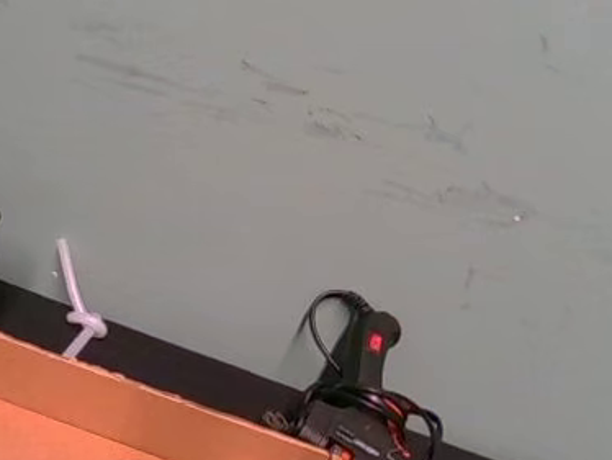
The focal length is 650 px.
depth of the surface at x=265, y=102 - 37.1 centimetres
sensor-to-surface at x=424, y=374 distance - 42.0 centimetres
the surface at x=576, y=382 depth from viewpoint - 41.4 centimetres
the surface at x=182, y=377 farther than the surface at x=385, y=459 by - 5.9 centimetres
